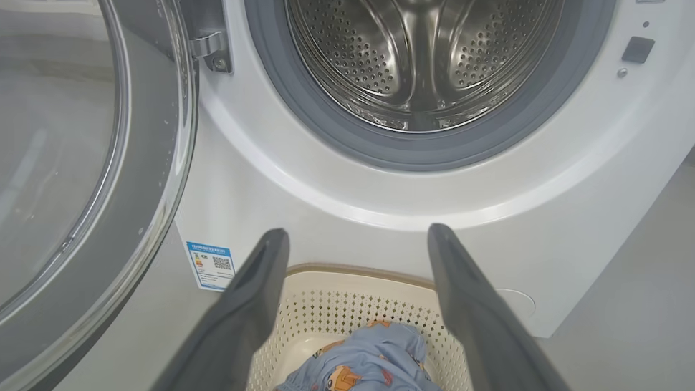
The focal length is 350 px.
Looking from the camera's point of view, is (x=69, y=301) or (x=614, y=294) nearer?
(x=69, y=301)

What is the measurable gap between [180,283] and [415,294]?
385mm

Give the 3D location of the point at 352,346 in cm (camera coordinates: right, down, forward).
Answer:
(0.7, 18.8, 45.1)

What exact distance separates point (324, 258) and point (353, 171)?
14.1cm

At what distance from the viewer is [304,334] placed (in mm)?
533

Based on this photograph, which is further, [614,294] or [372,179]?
[614,294]

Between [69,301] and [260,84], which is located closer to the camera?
[69,301]

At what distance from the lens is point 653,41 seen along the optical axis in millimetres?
277

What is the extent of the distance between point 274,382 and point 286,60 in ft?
1.32

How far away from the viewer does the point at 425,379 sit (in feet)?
1.50

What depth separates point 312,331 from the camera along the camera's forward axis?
0.54 m

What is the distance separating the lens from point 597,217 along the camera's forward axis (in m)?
0.38

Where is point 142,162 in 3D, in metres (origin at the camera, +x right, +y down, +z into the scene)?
(-0.131, -0.021, 0.232)

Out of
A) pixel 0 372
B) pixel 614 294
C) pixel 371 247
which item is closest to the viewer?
pixel 0 372

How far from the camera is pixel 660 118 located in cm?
30.1

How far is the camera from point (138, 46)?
211 mm

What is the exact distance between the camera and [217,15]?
12.31 inches

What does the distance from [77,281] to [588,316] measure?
702mm

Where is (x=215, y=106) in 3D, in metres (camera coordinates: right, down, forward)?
(-0.137, -0.092, 0.371)

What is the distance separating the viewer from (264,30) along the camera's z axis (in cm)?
32.0

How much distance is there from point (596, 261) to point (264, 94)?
0.44 m

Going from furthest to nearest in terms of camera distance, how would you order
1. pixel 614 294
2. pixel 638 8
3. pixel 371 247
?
pixel 614 294 > pixel 371 247 > pixel 638 8

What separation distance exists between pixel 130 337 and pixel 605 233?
64.1 centimetres
